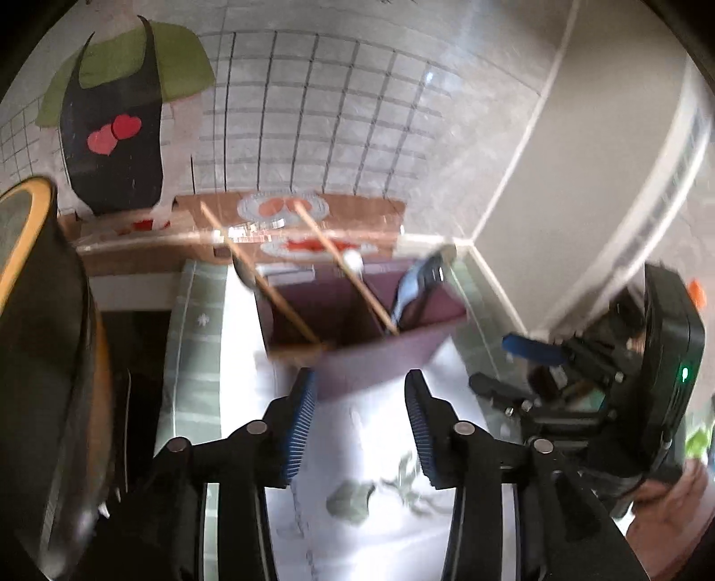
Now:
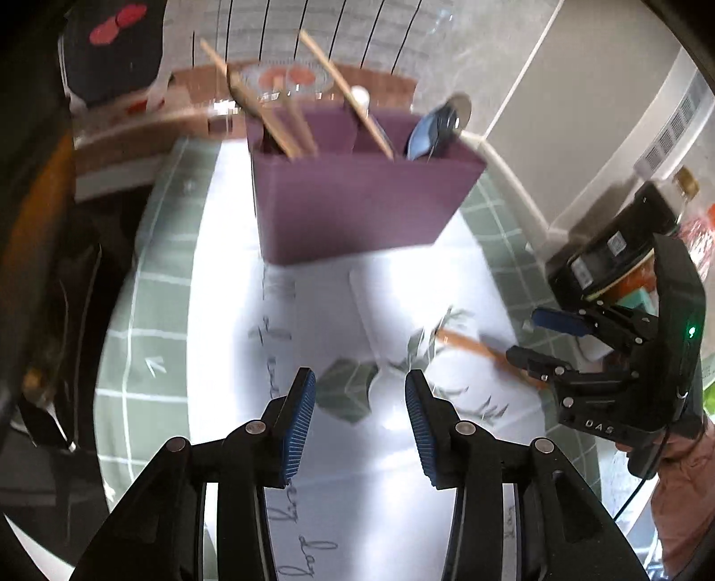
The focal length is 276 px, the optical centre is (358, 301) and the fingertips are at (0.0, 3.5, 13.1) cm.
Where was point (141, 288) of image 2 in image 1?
[178, 427]
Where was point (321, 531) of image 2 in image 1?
out of view
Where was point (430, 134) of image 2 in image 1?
[418, 280]
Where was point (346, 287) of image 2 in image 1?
[348, 420]
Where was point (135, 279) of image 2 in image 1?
[171, 416]
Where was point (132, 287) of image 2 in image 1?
[169, 421]
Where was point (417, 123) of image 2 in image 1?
[405, 272]
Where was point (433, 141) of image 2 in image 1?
[420, 286]
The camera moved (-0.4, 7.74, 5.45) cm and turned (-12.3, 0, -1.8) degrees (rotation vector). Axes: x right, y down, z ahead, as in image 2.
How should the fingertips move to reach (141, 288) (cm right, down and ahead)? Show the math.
Same point in image 1: (178, 427)
Lens distortion: too large to triangulate
Depth by eye: about 16.7 cm
Right of the camera: about -17.1 cm
Down from the camera: about -1.0 cm
From the fingertips = (right, down, depth) - fingertips = (-17.1, -1.0, 16.7) - (0.0, 3.5, 13.1) = (-17.1, -4.5, 3.6) cm
Is that point where the fingertips would close? no
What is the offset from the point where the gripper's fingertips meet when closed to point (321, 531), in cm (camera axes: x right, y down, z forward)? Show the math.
Same point in image 1: out of view, so can't triangulate
Depth by eye: about 13.5 cm
Right of the camera: about -2.5 cm
Down from the camera: about 15.3 cm
From the fingertips = (right, down, depth) - fingertips = (-2.5, 15.3, 13.5) - (0.0, 3.5, 13.1) = (-2.5, 11.8, 0.4) cm
Is that point where the fingertips would close? no
